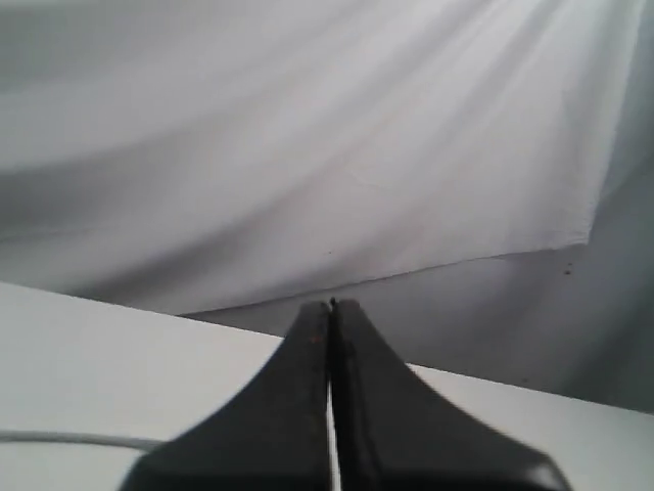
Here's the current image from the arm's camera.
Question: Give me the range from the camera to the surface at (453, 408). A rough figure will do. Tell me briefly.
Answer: 7 cm from the camera.

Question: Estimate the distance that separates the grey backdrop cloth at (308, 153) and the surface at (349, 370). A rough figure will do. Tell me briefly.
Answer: Roughly 63 cm.

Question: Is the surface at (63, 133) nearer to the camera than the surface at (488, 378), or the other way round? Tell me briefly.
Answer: The surface at (63, 133) is closer to the camera.

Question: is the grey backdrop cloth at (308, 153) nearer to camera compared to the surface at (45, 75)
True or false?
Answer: false

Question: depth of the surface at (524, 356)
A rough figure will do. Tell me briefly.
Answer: It's roughly 88 cm from the lens.

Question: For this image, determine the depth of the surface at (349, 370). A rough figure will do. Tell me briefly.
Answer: 8 cm, roughly.

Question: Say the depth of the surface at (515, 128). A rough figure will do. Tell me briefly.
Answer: I'd estimate 73 cm.

